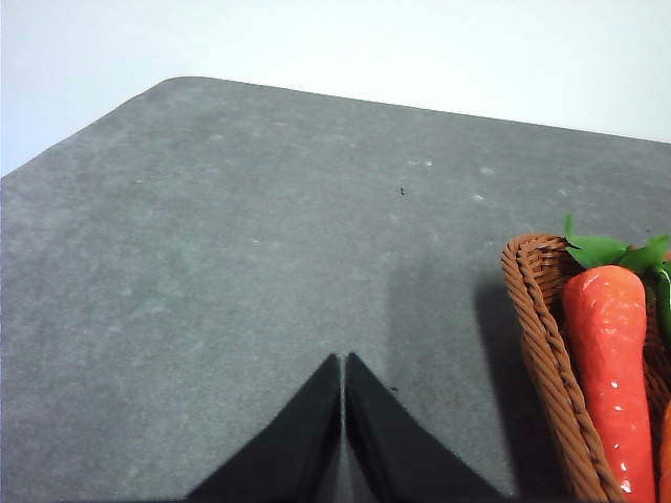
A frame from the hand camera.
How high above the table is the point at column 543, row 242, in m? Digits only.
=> 0.066
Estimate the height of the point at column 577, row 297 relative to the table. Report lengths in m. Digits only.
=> 0.059
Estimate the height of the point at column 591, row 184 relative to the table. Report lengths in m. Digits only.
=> 0.000
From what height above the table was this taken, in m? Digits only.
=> 0.214
